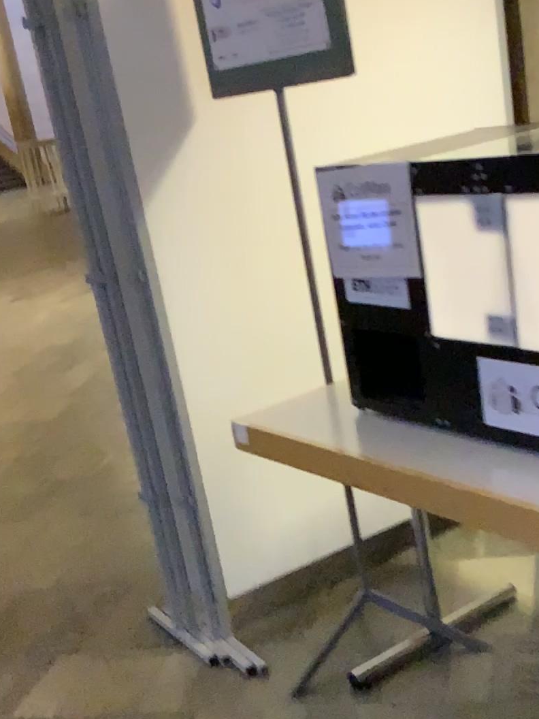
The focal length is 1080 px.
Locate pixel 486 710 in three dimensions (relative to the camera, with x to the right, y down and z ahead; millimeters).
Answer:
(507, 816, 2436)

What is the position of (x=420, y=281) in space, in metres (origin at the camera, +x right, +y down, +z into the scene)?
(0.28, -0.15, 2.04)

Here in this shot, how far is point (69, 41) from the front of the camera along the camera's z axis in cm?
258

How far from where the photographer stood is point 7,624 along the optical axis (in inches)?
134

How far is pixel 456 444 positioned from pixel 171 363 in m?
0.91

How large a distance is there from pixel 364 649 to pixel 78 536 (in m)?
1.60

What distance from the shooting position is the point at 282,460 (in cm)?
225

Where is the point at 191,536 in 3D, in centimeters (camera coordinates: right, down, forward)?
(-20, 46, 279)

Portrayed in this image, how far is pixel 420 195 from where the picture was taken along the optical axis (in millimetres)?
1967

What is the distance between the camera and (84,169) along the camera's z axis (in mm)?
2599

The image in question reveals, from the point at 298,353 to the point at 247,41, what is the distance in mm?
875

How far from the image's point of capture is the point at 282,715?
2578 mm

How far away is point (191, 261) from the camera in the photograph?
270 centimetres

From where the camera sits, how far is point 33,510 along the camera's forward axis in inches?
173

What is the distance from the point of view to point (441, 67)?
3035mm
